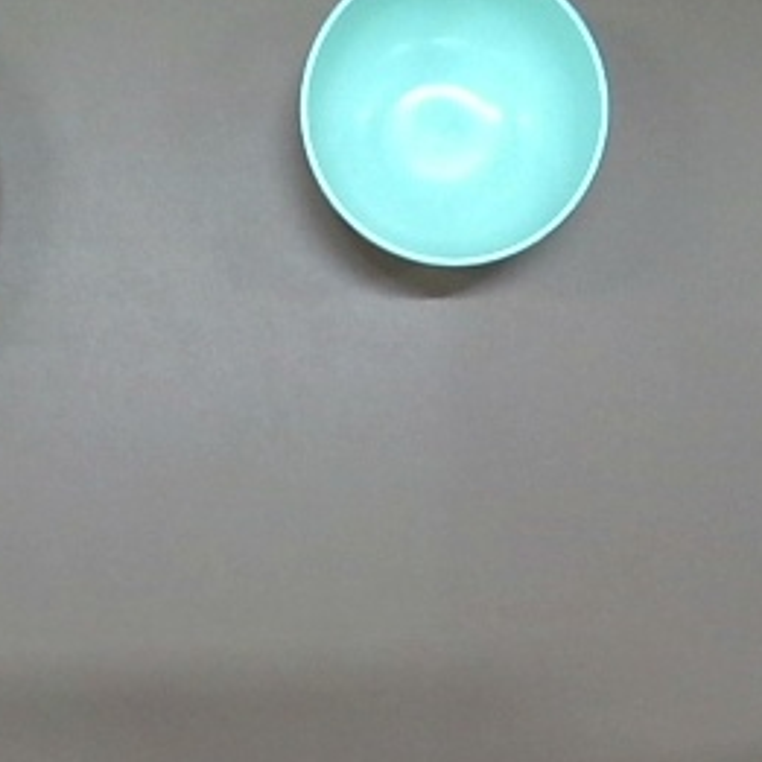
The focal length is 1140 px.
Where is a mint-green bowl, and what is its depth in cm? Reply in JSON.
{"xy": [453, 80], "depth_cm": 52.4}
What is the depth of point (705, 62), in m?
0.541
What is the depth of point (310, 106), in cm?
49.5
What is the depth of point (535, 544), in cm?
56.0
